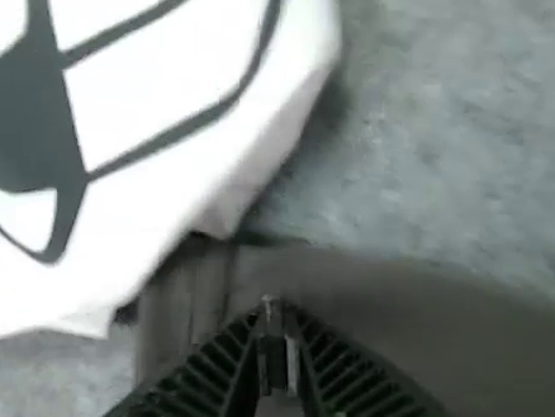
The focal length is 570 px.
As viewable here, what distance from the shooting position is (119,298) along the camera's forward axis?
128 millimetres

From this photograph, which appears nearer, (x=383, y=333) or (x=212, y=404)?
(x=212, y=404)

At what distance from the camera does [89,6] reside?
0.127 metres

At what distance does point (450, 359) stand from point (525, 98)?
0.195 ft

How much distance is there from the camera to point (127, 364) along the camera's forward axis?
0.138 metres

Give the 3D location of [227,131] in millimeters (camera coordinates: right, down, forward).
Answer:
(-10, -16, 118)

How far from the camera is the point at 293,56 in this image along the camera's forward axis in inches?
4.50

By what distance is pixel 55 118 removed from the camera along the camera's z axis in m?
0.129

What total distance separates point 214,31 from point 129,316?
0.222ft

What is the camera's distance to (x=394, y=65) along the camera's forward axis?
12.9cm

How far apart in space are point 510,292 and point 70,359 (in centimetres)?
10.3

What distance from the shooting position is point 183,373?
0.102m

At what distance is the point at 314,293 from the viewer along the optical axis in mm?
129

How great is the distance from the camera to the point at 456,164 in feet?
0.421

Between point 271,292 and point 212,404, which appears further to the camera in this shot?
point 271,292

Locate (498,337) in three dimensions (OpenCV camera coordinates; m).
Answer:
(0.048, 0.028, 0.122)

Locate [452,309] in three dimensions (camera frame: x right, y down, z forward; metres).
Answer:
(0.038, 0.022, 0.123)

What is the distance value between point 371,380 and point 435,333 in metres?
0.032

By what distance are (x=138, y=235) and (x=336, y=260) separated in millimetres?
43

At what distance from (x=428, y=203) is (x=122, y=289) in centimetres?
7.1
